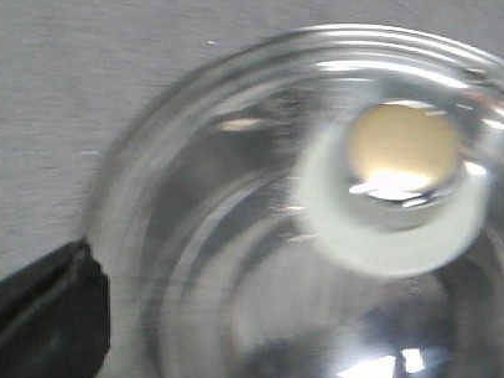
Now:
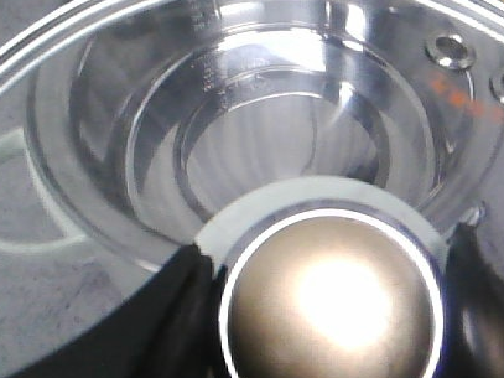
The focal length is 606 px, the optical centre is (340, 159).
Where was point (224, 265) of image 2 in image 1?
moved
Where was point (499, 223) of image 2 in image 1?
out of view
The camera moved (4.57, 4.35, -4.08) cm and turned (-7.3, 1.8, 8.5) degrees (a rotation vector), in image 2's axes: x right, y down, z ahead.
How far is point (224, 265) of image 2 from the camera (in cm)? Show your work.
In image 1: it moved, so can't triangulate
Estimated depth ≈ 11.1 cm
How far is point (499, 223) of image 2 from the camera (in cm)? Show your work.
In image 1: out of view, so can't triangulate
Estimated depth ≈ 42.1 cm
